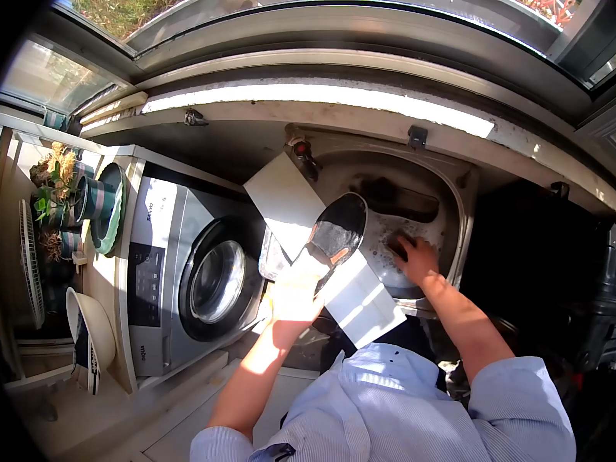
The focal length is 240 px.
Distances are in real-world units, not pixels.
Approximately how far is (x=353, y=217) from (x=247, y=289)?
64.8 cm

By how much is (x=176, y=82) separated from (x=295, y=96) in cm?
24.8

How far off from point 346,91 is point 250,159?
0.643m

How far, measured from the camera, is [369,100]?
227 mm

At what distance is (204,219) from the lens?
25.77 inches

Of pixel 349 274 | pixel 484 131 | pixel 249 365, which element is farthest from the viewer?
pixel 349 274

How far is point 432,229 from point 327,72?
495mm

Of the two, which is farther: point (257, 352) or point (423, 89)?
point (257, 352)

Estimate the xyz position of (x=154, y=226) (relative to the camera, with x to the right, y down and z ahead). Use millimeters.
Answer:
(-388, -14, 505)

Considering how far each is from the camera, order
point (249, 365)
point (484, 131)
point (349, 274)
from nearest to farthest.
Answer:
point (484, 131) → point (249, 365) → point (349, 274)

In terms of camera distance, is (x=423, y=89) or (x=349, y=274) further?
(x=349, y=274)

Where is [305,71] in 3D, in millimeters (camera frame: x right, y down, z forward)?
(-8, -196, 245)

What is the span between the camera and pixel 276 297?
0.423 m

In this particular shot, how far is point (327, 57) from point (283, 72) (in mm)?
60

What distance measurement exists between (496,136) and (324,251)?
0.365 meters

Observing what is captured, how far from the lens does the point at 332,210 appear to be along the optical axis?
0.492 m

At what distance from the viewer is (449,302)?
0.383 m

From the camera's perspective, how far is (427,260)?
0.500 metres

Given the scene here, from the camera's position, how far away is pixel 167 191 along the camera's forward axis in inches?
20.11

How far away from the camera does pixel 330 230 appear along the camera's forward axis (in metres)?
0.484

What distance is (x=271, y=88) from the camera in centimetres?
25.9

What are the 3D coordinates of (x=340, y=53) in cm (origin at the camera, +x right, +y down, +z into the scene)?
(3.2, -21.2, 22.2)
